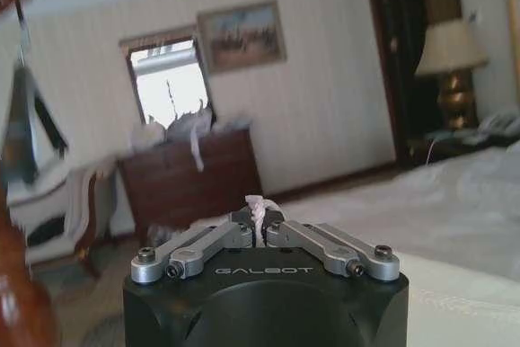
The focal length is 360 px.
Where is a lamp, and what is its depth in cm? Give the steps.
Location: (453, 59)
Opposite edges: (443, 117), (458, 20)
Size in pixels = sqrt((458 - 443)^2 + (117 - 20)^2) = 98 px
True size: about 67.8 cm
Distance = focal length * true size / size in pixels = 360 * 67.8 / 98 = 249.1 cm
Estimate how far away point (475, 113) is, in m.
2.515
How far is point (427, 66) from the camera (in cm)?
243.0
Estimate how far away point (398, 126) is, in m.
3.689
